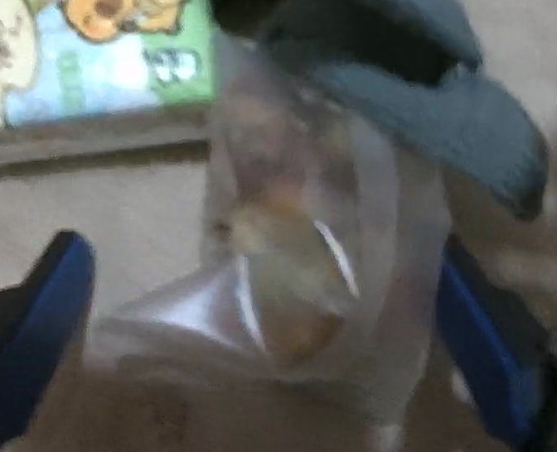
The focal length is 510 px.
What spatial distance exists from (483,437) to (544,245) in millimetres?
61

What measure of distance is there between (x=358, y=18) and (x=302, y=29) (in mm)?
13

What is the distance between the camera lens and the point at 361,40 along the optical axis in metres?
0.10

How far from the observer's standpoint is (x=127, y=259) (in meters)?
0.12

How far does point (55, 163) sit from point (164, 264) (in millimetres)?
40

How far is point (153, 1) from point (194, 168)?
4.4 cm

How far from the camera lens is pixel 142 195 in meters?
0.13

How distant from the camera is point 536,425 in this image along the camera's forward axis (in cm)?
6.8

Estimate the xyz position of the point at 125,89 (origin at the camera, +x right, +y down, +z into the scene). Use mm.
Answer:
(-33, -29, 104)

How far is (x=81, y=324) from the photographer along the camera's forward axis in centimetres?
11.7

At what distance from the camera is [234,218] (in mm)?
98

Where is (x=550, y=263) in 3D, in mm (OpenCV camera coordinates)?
(84, 16, 143)

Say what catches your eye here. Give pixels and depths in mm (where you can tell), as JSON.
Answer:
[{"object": "clear plastic bag", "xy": [299, 279]}, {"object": "grey-green mitten", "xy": [365, 22], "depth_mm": 100}, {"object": "small picture book", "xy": [92, 64], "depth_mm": 104}]

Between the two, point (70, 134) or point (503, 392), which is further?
point (70, 134)

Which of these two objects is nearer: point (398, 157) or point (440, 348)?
point (398, 157)

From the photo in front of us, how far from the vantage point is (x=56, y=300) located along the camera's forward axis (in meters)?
0.09

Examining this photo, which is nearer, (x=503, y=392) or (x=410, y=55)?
(x=503, y=392)

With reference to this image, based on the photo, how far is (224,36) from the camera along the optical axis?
109 millimetres
